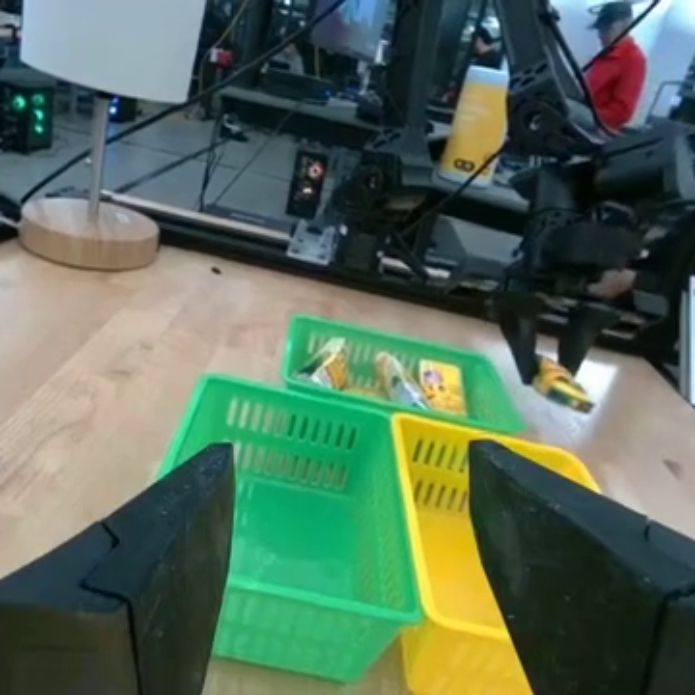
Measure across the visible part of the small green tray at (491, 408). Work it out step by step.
Actual size ~ 16.3 cm
Edges: (286, 350), (511, 399)
Size in the image = sqrt((511 - 286)**2 + (399 - 350)**2) = 230 px
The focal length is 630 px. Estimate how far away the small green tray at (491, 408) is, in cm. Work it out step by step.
Depth = focal length * actual size / size in the image = 630 * 16.3 / 230 = 44.6 cm
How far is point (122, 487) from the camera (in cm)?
34.2
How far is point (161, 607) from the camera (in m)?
0.067
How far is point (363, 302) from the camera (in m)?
0.706
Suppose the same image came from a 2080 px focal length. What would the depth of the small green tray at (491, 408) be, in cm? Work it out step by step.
Depth = focal length * actual size / size in the image = 2080 * 16.3 / 230 = 147.4 cm
